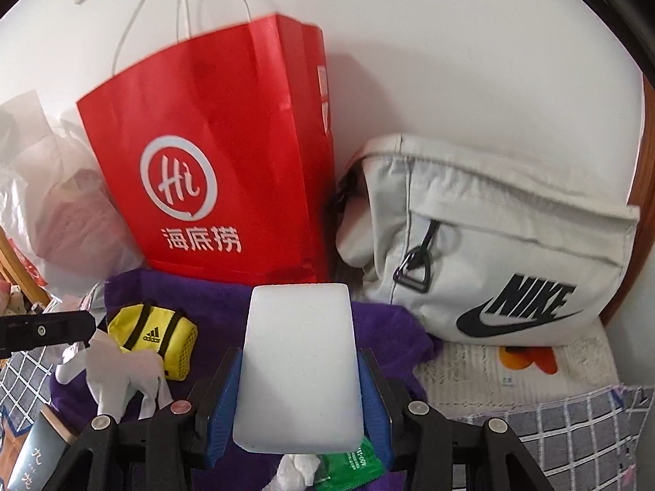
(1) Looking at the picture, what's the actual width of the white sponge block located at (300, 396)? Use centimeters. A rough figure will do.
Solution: 5 cm
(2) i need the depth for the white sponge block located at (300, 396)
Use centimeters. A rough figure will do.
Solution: 10 cm
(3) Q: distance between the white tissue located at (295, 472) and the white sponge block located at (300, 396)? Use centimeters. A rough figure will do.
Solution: 10 cm
